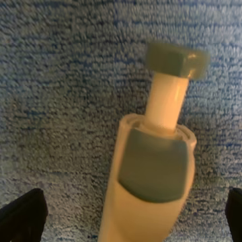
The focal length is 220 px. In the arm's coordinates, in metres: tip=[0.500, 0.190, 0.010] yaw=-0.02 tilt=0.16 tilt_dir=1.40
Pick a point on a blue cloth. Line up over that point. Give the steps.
Blue cloth: at (1, 101)
Where the gripper would land: (131, 202)
Error right in the image ≈ -0.064 m
Error up in the image ≈ 0.042 m
Image right, in the arm's axes = (cos(yaw), sin(yaw)) = (cos(-0.02), sin(-0.02)) = (1.000, -0.020)
Image up, in the arm's axes = (-sin(yaw), cos(yaw)) = (0.020, 1.000)
Move = error right × image right + error up × image up = -0.064 × (1.000, -0.020) + 0.042 × (0.020, 1.000) = (-0.063, 0.043) m
Goal = tip + move = (0.500, 0.190) + (-0.063, 0.043) = (0.437, 0.233) m
Length of the move = √((-0.063)² + 0.043²) = 0.076 m
Lined up before the move (within 0.02 m)? 0.076 ≥ 0.02, so no
